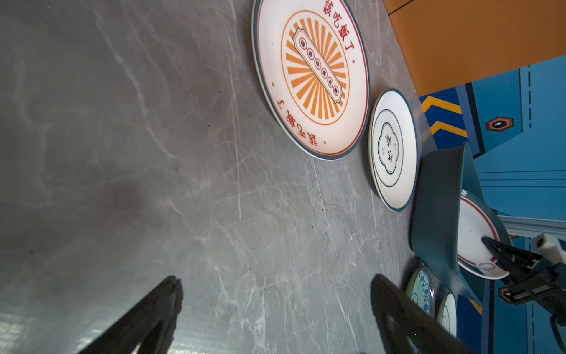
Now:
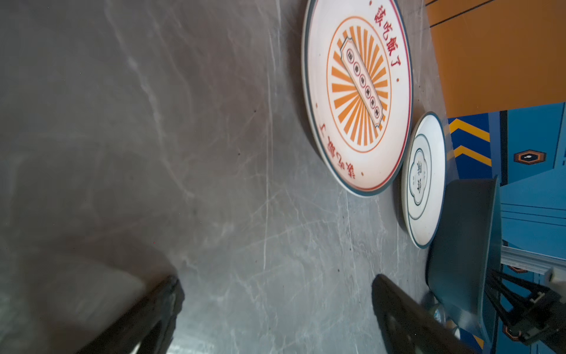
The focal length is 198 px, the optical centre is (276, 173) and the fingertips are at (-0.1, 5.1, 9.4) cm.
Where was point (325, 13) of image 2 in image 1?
[274, 9]
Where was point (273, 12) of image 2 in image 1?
[228, 13]
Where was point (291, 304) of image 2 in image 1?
[268, 251]
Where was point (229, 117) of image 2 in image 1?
[198, 97]
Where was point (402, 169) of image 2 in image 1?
[367, 139]
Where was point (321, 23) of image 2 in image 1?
[271, 18]
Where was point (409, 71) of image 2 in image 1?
[363, 53]
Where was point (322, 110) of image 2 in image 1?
[279, 89]
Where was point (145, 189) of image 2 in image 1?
[136, 150]
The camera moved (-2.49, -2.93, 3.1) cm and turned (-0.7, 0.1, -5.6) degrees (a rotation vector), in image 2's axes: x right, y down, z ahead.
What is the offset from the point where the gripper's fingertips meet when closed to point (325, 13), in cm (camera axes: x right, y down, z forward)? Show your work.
Match in image 1: (274, 9)
Lens distortion: small
Corrected for the turn = (274, 9) rotated by (0.7, -0.1, 5.6) degrees = (290, 5)
Parallax in x = 290 - 325 = -35 px
Pixels from centre = 290 - 276 = 14 px
Depth = (focal length * move right - pixels from centre * move ahead) / parallax = (198 * (-2.49) - 14 * 3.1) / (-35) = (-493.02 - 43.4) / (-35) = -536.42 / (-35) = 15.3 cm
Right of the camera ~ 3.9 cm
Down from the camera ~ -11.6 cm
From the fingertips = (right, down, depth) - fingertips = (3.9, -11.6, 15.3) - (-0.1, 5.1, 9.4) = (4.0, -16.7, 5.9) cm
Would the fingertips close on that exact spot? no
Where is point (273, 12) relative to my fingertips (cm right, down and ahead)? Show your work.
Match in image 1: (228, 13)
Lens distortion: small
Corrected for the turn = (228, 13) rotated by (0.7, -0.1, 5.6) degrees = (243, 5)
Parallax in x = 243 - 273 = -30 px
Pixels from centre = 243 - 276 = -33 px
Depth = (focal length * move right - pixels from centre * move ahead) / parallax = (198 * (-2.49) - (-33) * 3.1) / (-30) = (-493.02 - (-102.3)) / (-30) = -390.72 / (-30) = 13.0 cm
Right of the camera ~ -0.2 cm
Down from the camera ~ -9.9 cm
From the fingertips = (right, down, depth) - fingertips = (-0.2, -9.9, 13.0) - (-0.1, 5.1, 9.4) = (-0.1, -15.0, 3.6) cm
Would the fingertips close on that exact spot? no
